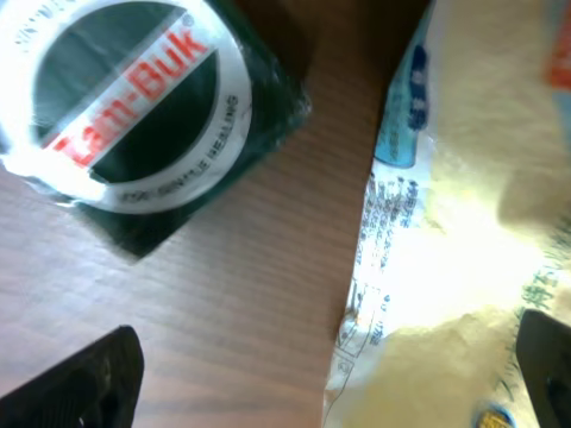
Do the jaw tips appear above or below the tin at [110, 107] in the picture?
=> Below.
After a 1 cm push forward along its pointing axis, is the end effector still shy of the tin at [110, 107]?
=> Yes.
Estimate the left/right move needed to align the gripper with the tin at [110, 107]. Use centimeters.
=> left: 4.9
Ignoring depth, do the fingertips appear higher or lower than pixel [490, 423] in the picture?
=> Higher.
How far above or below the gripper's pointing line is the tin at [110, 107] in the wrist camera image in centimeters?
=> up: 5.6
